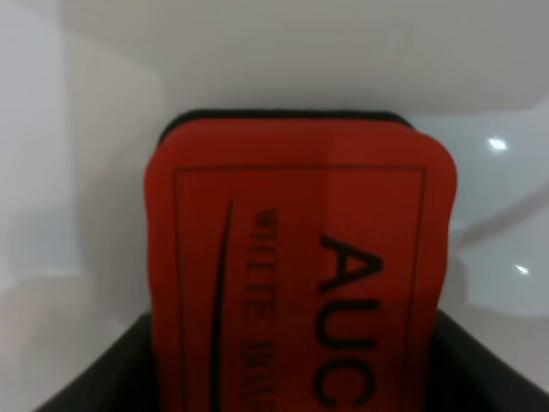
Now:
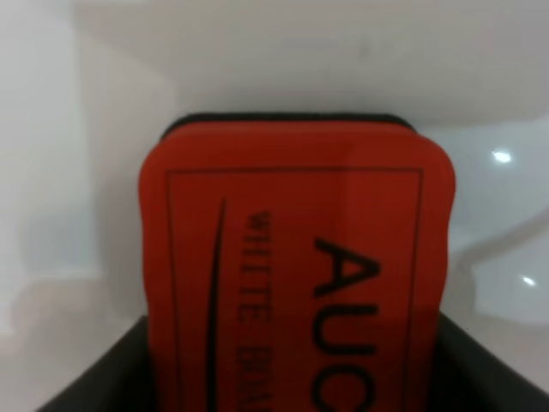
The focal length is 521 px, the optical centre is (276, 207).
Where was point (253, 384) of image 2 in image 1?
moved
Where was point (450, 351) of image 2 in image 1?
on the gripper
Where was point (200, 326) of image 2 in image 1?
moved
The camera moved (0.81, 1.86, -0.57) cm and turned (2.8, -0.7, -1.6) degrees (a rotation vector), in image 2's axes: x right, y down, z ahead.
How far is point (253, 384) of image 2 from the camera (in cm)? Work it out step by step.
Match in image 1: it moved, so can't triangulate
Estimated depth: about 9.8 cm
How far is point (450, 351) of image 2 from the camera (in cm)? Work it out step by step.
Match in image 1: it moves with the camera, so can't triangulate
Estimated depth: about 9.5 cm
